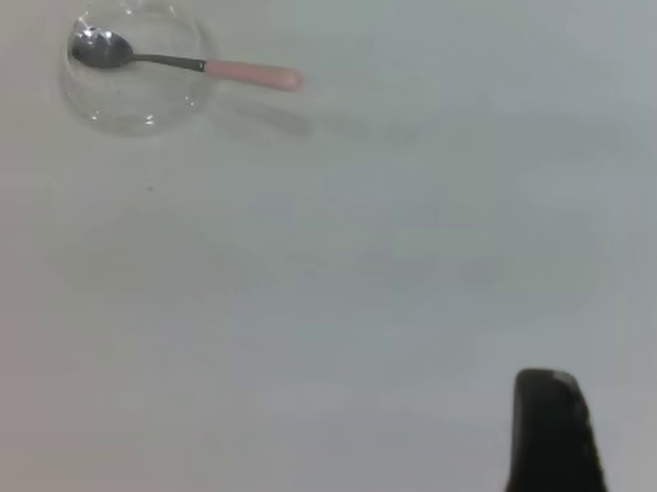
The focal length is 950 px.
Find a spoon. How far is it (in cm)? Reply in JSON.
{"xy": [99, 49], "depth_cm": 55.6}
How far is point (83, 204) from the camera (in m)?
0.510
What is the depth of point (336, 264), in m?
0.499
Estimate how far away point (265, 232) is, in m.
0.506
